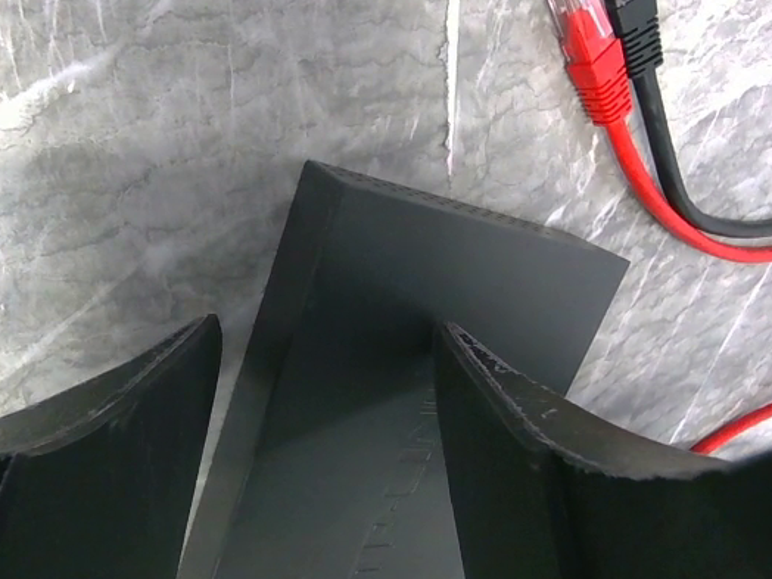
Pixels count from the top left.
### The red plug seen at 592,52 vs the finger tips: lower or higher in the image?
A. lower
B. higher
B. higher

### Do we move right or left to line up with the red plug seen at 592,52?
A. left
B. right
B. right

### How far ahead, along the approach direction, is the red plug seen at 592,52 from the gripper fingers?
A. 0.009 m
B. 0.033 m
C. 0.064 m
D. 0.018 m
C. 0.064 m

